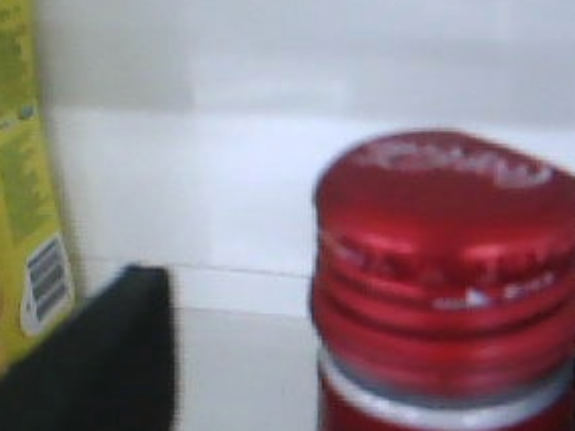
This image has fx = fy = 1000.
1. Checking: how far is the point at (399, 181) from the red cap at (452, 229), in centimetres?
About 1.0 cm apart.
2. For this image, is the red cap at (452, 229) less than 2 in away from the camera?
nope
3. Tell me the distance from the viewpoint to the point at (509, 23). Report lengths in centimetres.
About 34.1 cm from the camera.
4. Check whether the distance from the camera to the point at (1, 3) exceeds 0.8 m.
nope
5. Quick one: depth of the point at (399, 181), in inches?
3.7 in or so.
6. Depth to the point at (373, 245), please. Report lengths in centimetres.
Roughly 8.8 cm from the viewpoint.
